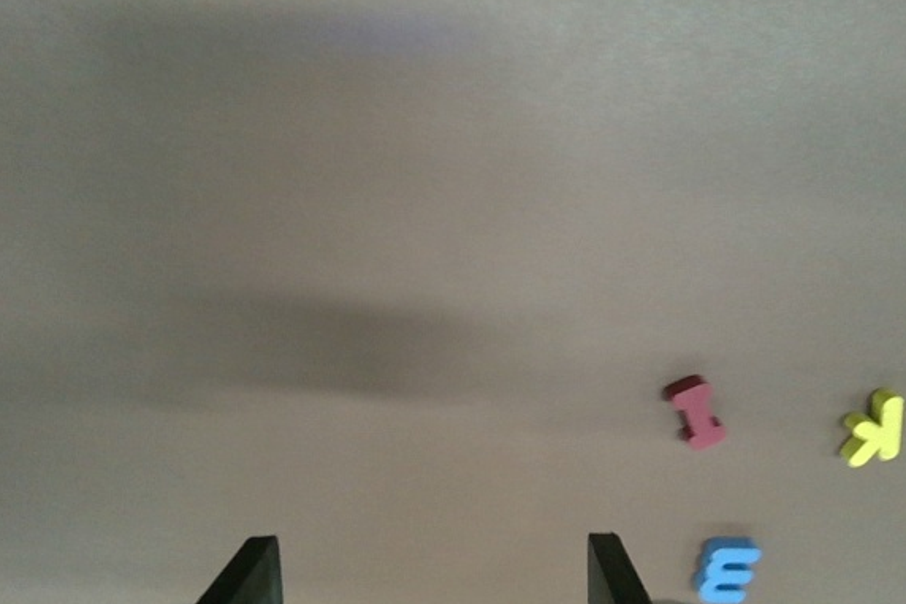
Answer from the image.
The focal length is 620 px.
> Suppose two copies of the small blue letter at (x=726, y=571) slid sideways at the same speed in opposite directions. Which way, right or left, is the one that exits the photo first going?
right
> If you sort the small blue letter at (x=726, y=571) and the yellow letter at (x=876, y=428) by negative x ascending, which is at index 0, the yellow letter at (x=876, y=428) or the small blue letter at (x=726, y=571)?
the yellow letter
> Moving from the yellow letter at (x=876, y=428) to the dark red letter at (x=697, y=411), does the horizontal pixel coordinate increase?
no
